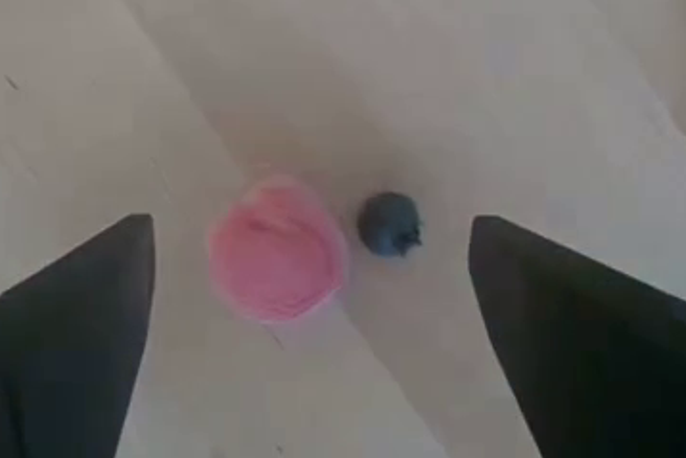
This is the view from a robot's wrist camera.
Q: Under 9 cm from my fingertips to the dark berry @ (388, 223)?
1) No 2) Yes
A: 2
